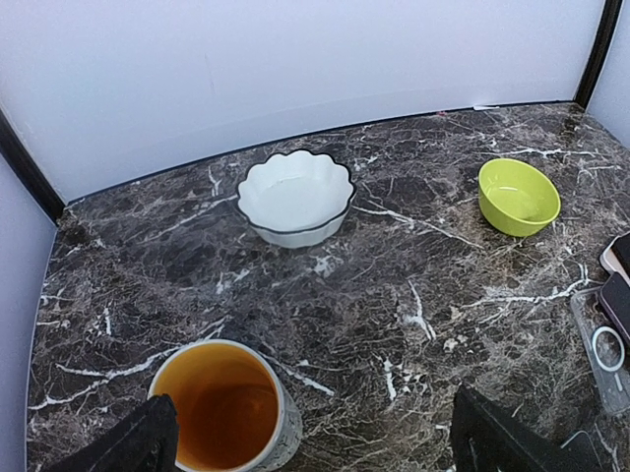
**If only the left half of the picture were kept, would the green bowl at (519, 201) be cropped out?
[A] yes
[B] no**
A

**With respect to the mug, does a rightward slide of the gripper in the camera image move it toward it or away from it?
[A] toward it
[B] away from it**
B

**If the green bowl at (519, 201) were pushed directly away from the centre of the photo, which way would it move in the image, right or left?
[A] right
[B] left**
A

**Which edge of the mug, left or right as the camera sees it, should a person grab to hold it at the end nearest the gripper?
[A] right
[B] left**
A

